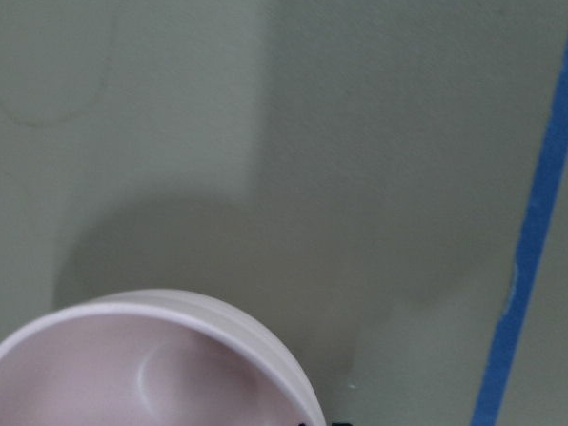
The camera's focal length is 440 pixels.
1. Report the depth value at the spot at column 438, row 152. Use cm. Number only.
18.6
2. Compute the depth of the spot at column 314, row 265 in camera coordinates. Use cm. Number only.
19.8
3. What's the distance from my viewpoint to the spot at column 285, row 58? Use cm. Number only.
18.8
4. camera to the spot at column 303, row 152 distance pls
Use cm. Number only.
19.2
